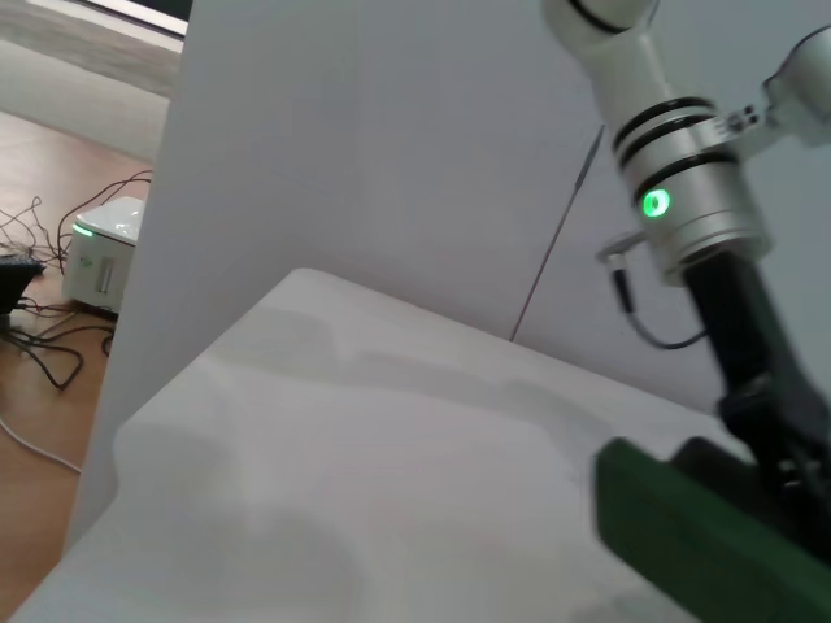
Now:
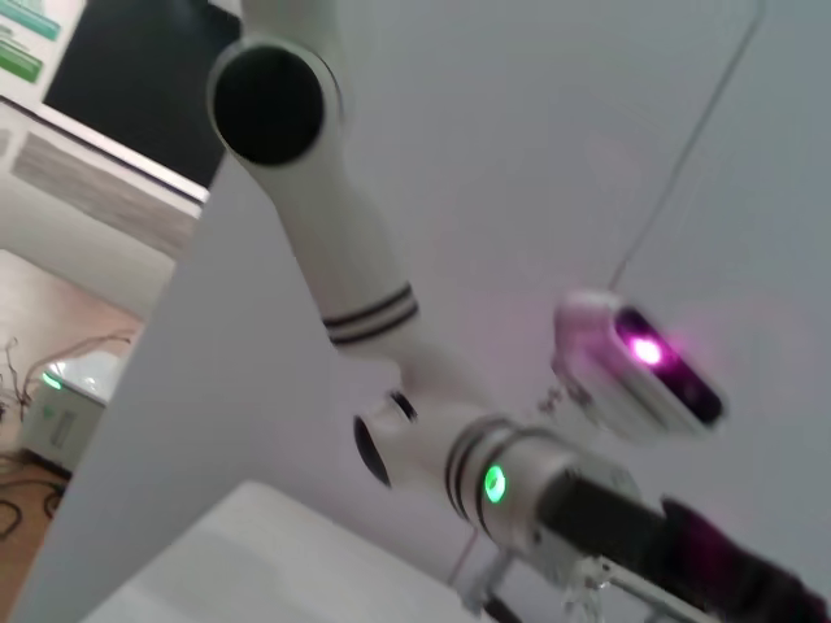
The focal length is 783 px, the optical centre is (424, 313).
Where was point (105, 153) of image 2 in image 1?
out of view
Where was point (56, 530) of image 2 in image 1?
[120, 341]
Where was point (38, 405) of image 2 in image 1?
[75, 256]
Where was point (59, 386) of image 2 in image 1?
[91, 234]
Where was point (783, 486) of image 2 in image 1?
out of view
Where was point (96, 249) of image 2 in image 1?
[96, 101]
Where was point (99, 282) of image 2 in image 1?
[106, 134]
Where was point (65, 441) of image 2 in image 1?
[109, 287]
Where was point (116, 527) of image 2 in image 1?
[177, 331]
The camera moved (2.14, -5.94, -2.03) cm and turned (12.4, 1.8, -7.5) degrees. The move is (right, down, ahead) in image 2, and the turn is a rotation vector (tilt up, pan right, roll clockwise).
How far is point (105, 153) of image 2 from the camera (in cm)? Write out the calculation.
Match in image 1: out of view, so can't triangulate
Depth by eye ≈ 428.6 cm
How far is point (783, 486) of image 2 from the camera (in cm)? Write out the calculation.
Match in image 1: out of view, so can't triangulate
Depth by eye ≈ 71.8 cm
